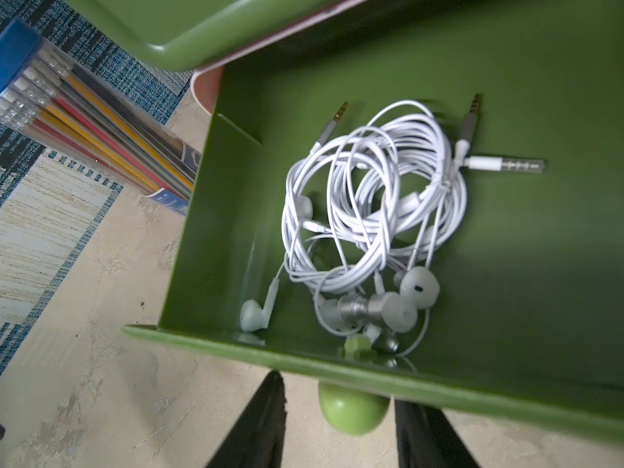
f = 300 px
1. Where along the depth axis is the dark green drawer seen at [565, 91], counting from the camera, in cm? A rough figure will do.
10 cm.
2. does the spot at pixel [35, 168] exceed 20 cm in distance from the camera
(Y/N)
Y.
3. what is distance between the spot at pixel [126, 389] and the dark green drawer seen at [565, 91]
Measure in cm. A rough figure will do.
42 cm.
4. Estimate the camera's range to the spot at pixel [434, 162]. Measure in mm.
123 mm.
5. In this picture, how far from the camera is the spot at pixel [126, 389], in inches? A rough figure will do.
13 in.
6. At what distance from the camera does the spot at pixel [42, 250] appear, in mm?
564 mm.
